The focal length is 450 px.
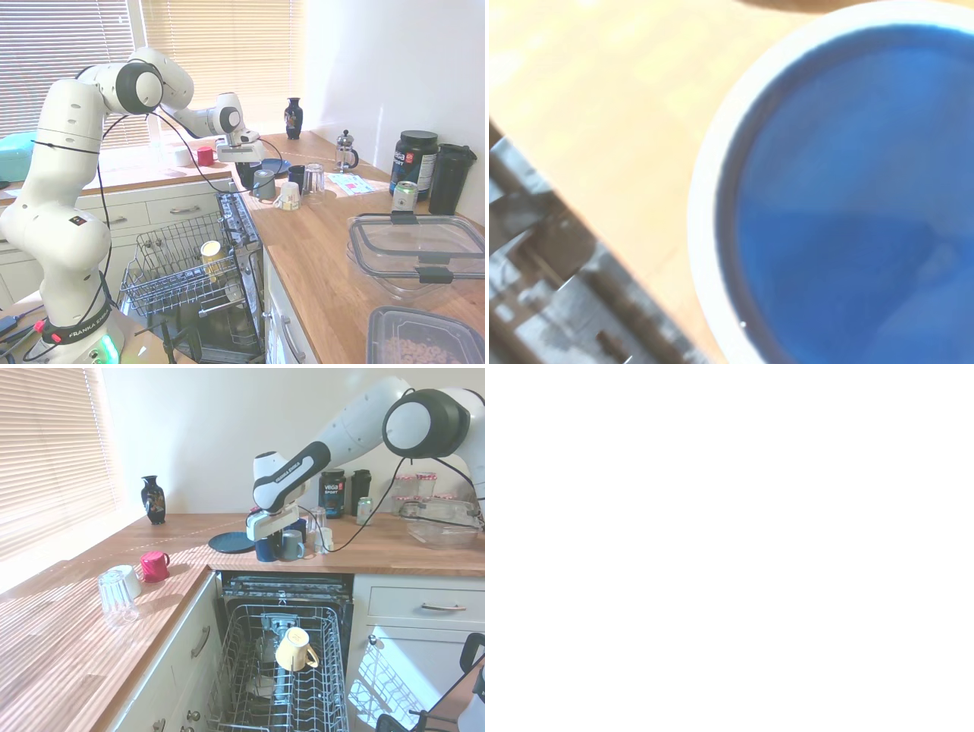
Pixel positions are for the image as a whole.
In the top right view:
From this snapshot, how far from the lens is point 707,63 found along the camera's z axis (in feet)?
0.585

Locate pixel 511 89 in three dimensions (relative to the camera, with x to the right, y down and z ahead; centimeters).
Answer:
(-8.6, -3.6, 17.4)

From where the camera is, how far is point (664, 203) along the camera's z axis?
17.4cm

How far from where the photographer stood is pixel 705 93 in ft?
0.583

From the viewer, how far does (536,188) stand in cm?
24.7

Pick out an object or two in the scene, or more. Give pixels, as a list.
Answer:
- mug (845, 205)

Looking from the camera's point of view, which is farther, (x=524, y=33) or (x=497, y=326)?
(x=497, y=326)

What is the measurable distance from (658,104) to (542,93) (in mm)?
44

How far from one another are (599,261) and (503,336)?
6.4 cm

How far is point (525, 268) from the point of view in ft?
0.805

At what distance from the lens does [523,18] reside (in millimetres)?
178

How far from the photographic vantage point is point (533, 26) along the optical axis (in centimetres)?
17.7

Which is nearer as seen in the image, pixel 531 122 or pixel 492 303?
pixel 531 122

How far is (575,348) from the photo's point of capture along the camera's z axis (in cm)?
24.6

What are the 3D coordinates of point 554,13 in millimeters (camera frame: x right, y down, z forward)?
(-72, -67, 179)

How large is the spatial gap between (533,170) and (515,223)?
0.123 ft

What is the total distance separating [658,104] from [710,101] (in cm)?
2.0
